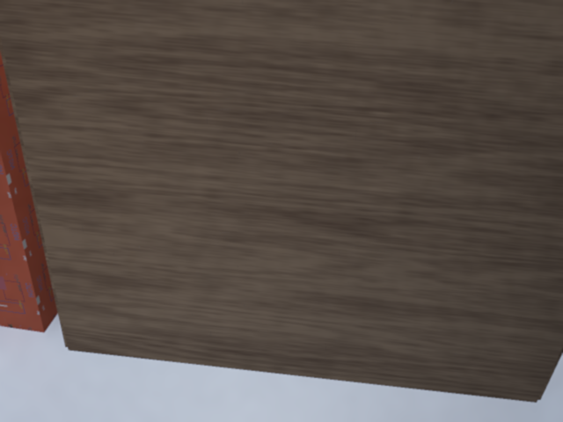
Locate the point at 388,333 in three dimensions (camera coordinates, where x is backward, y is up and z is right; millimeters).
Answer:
(-476, -106, 92)

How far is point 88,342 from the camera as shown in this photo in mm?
516

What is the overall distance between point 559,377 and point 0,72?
56.3cm

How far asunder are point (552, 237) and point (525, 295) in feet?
0.188

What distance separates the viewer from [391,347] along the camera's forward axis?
19.06 inches

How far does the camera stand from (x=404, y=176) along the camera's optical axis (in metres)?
0.393

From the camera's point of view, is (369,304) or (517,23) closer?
(517,23)

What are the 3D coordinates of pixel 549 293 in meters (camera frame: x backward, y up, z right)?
(-0.437, -0.065, 0.212)

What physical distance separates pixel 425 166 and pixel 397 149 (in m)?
0.024

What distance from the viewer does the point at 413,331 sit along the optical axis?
18.58 inches

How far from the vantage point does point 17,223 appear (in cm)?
47.1

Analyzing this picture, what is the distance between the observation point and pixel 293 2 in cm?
33.7

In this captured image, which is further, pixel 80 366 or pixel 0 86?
pixel 80 366

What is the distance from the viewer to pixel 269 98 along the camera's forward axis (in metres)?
0.371

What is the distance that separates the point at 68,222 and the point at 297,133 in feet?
0.666

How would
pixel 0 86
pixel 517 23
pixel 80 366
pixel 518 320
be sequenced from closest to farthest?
pixel 517 23
pixel 0 86
pixel 518 320
pixel 80 366

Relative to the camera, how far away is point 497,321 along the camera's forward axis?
45.7cm

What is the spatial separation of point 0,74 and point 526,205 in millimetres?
405

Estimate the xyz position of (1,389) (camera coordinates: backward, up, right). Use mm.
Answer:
(-483, -157, -246)

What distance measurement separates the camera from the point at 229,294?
1.536 feet

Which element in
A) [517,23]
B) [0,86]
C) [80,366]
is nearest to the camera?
[517,23]

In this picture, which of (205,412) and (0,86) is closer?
(0,86)

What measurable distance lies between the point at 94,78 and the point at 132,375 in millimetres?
274
